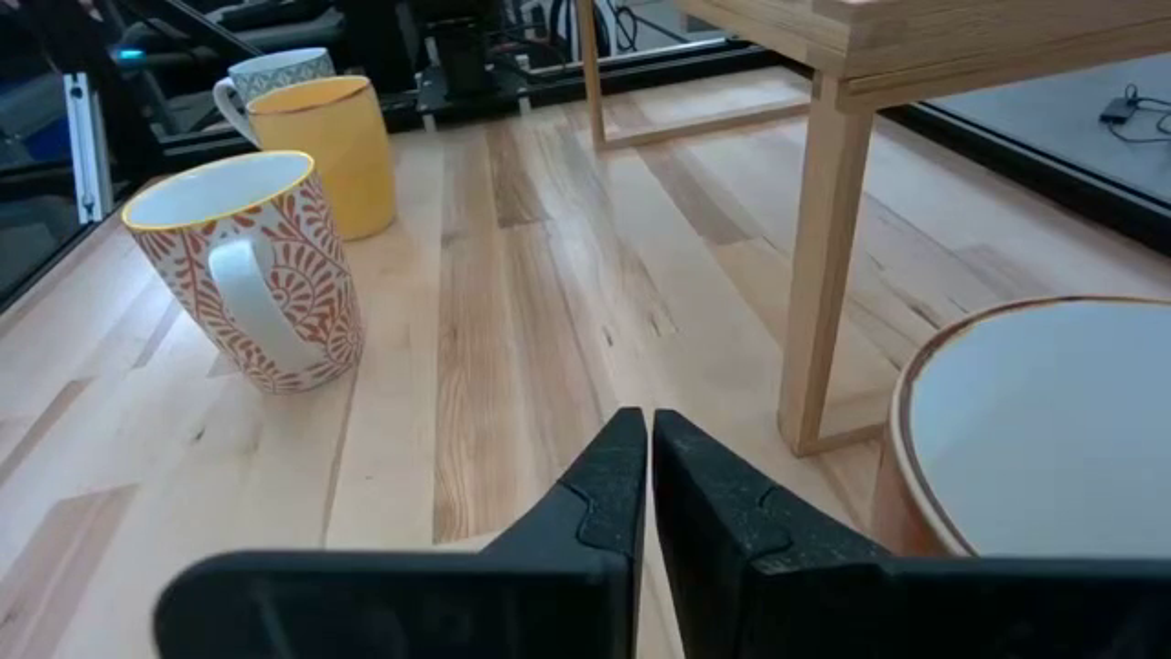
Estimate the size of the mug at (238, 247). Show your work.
Real size ≈ 12.8 cm
Edge pixels: (209, 163), (288, 391)
Apparent size = √((288 - 209)² + (391 - 163)²) = 241 px
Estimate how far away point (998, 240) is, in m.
0.360
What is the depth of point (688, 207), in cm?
45.2
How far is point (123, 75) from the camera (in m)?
0.616
